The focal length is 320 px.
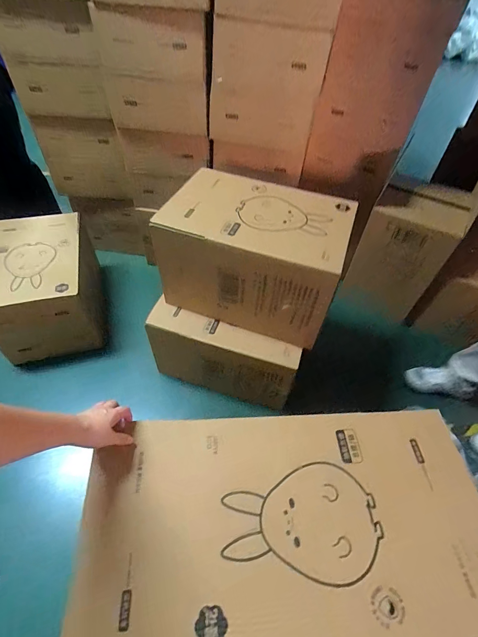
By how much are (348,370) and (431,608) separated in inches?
48.08

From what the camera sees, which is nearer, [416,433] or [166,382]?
[416,433]

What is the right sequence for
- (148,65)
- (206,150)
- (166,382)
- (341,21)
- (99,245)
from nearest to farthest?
(341,21)
(148,65)
(206,150)
(166,382)
(99,245)

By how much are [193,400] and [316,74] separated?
4.104 ft

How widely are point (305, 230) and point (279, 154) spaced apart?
0.589 m

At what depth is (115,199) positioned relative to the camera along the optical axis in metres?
1.445

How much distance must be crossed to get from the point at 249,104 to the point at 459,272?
99.7cm

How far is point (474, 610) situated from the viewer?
0.479 m

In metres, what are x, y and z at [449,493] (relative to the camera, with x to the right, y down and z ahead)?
(0.379, 0.316, 0.579)

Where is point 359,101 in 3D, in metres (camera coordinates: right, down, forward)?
(0.416, -0.751, 1.113)

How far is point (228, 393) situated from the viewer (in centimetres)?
125.4

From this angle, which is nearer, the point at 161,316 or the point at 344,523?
the point at 344,523

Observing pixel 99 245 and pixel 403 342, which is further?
pixel 99 245

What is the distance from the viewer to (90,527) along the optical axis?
50.2cm

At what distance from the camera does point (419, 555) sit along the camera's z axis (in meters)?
0.527

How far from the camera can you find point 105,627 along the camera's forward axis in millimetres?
455

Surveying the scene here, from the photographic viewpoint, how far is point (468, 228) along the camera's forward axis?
1.138m

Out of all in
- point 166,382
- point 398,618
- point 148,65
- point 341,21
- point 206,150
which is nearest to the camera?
point 398,618

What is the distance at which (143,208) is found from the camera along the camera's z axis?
1.464m

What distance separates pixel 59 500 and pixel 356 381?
4.444 feet

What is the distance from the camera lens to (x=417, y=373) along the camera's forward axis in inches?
52.04

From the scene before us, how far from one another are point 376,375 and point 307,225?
1.013m

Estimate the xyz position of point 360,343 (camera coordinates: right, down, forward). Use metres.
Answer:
(0.614, 0.126, 1.623)
